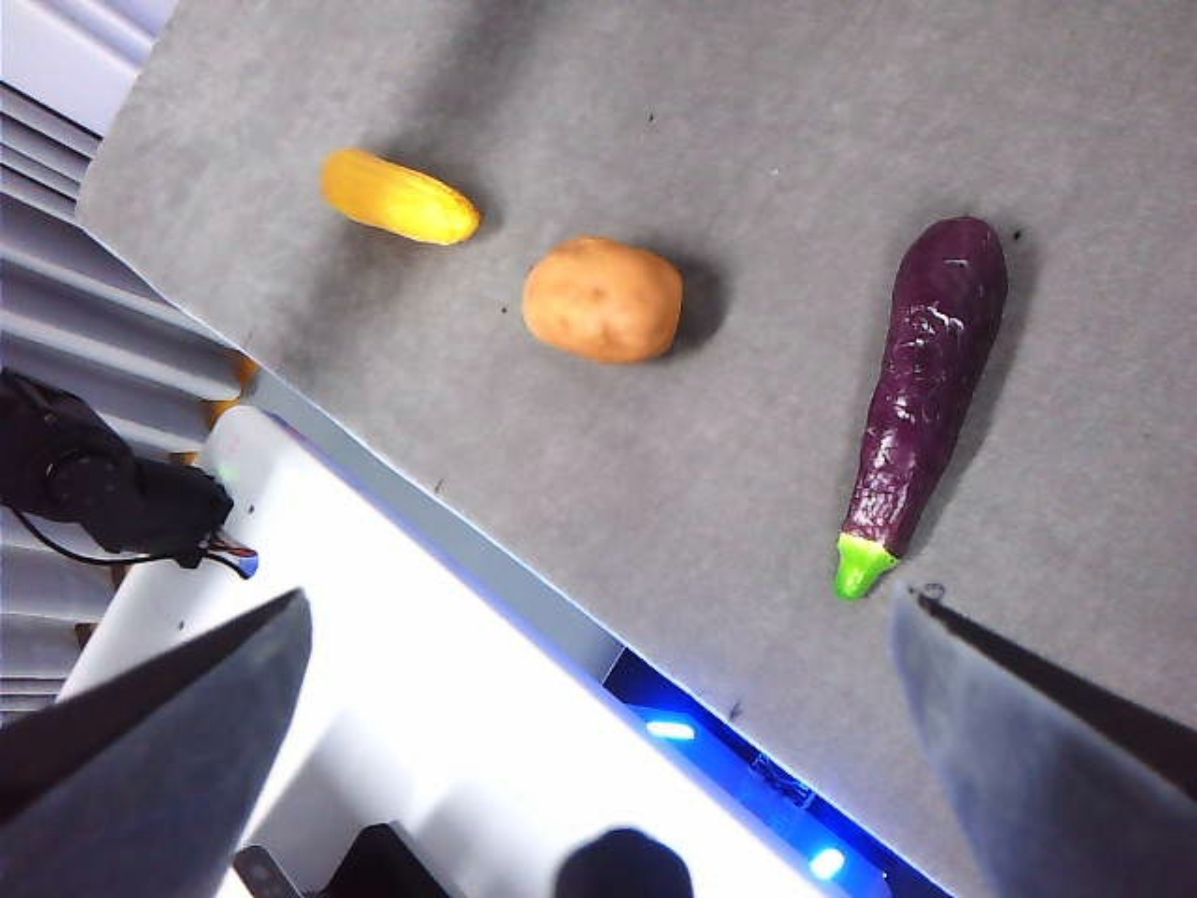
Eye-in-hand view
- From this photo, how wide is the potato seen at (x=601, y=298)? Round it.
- 6 cm.
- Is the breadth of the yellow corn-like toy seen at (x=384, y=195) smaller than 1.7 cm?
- No.
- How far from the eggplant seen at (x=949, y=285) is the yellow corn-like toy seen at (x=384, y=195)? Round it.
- 34 cm.
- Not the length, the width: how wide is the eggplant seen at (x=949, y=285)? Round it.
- 4 cm.
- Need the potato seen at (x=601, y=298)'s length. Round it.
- 8 cm.
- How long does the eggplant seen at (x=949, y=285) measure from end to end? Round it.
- 15 cm.
